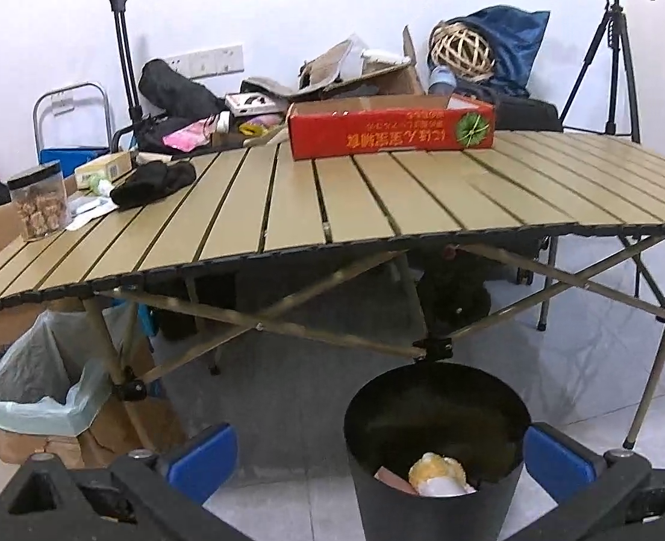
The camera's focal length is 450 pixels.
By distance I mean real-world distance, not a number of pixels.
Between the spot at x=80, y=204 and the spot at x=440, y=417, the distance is 634 mm.
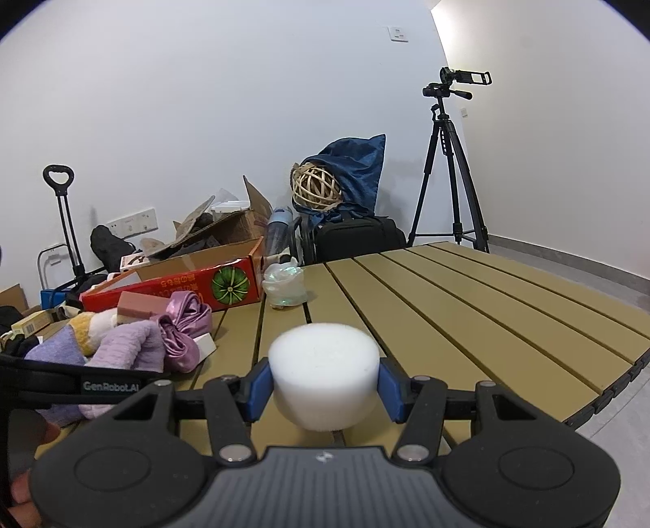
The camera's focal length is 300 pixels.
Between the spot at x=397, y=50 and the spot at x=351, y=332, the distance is 1452 mm.
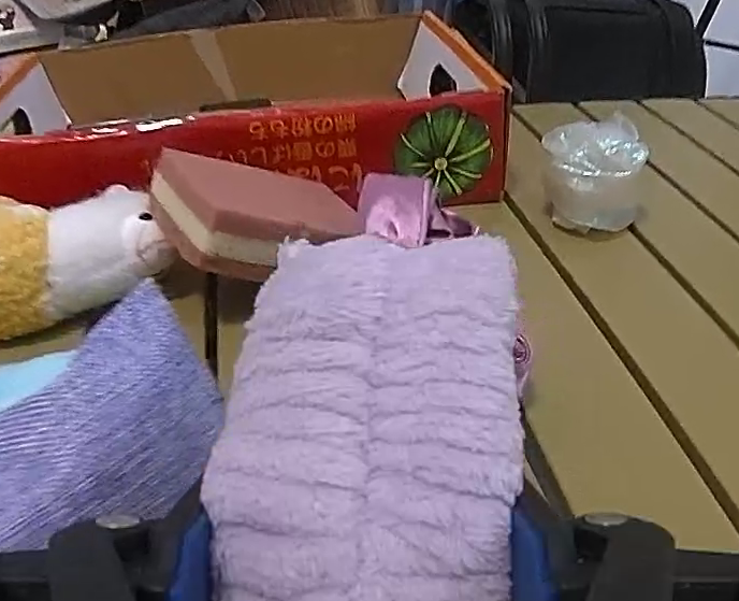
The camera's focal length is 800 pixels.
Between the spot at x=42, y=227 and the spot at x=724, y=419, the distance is 314 mm.
